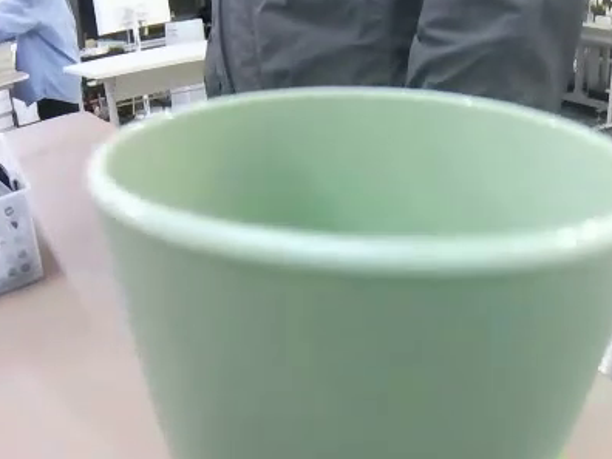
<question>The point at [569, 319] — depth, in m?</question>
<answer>0.062 metres</answer>
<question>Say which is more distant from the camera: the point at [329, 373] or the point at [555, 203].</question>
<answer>the point at [555, 203]</answer>
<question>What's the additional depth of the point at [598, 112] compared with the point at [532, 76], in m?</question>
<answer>4.254 metres</answer>
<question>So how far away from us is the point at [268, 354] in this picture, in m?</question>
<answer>0.063 metres</answer>
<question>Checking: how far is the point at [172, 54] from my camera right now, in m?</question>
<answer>1.872 metres</answer>
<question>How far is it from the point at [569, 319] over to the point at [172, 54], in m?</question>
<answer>1.981 metres</answer>
